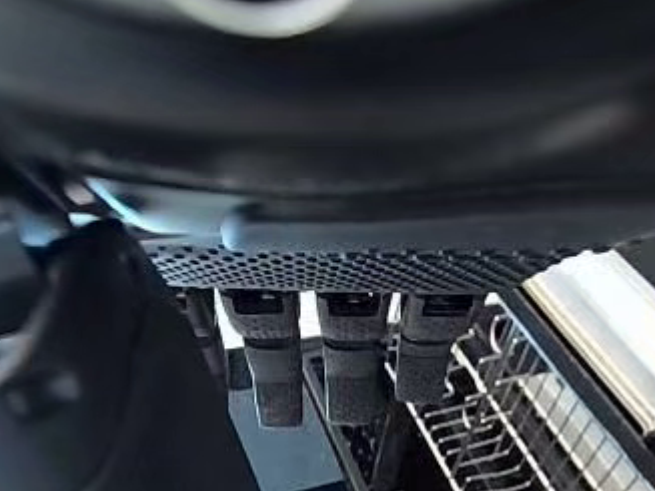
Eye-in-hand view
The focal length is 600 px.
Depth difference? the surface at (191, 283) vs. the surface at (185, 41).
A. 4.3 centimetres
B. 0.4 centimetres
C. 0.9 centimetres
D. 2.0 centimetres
A
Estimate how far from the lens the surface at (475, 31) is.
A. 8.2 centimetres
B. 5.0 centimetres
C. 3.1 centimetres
B
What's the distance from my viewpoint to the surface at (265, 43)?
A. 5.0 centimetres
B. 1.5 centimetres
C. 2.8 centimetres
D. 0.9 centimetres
A
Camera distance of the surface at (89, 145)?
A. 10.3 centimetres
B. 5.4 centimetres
B
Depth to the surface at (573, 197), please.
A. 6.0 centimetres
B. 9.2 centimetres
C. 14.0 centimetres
A
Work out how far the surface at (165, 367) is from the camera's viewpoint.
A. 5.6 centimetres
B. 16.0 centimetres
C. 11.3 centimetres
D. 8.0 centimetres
A
